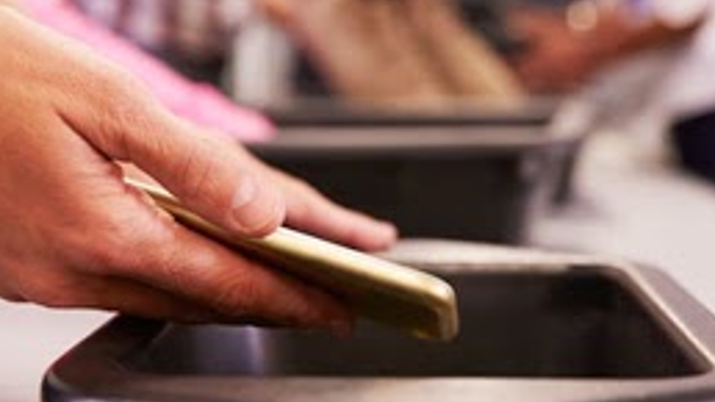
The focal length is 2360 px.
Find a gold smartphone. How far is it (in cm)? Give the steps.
Position in the image: (339, 273)
Edges: (126, 181), (455, 320)
Size in pixels = √((455 - 126)² + (320 - 181)²) = 357 px
Real size ≈ 13.2 cm
Distance from the camera = focal length × real size / size in pixels = 2360 × 13.2 / 357 = 87.3 cm
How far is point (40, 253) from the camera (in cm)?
91.0
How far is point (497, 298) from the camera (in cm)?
102.2
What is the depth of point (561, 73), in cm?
277.2
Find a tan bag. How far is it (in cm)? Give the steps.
Position in the image: (397, 45)
Edges: (278, 9), (519, 84)
Size in pixels = √((519 - 278)² + (84 - 9)²) = 252 px
Real size ≈ 26.3 cm
Distance from the camera = focal length × real size / size in pixels = 2360 × 26.3 / 252 = 246.3 cm
